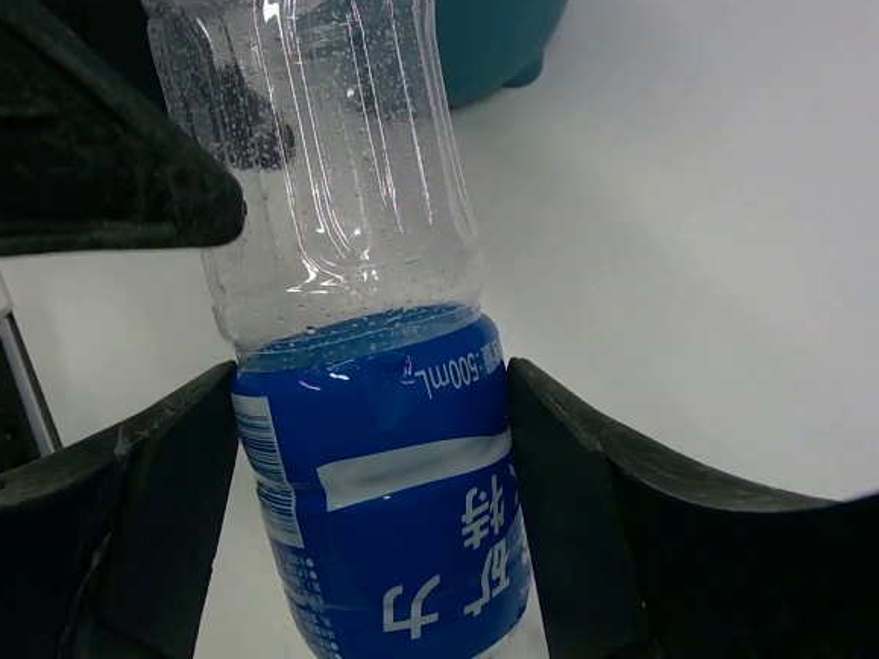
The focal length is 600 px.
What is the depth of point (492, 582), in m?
0.12
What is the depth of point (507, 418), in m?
0.13
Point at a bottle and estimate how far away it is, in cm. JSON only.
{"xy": [293, 43], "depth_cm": 11.1}
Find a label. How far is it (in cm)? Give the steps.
Location: (378, 453)
Endpoints: (270, 533), (513, 479)
Size in the image = √((513 − 270)² + (533 − 479)²) = 249 px
True size ≈ 5.0 cm
Distance from the camera = focal length × true size / size in the image = 600 × 5.0 / 249 = 12.0 cm
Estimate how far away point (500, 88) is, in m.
0.43
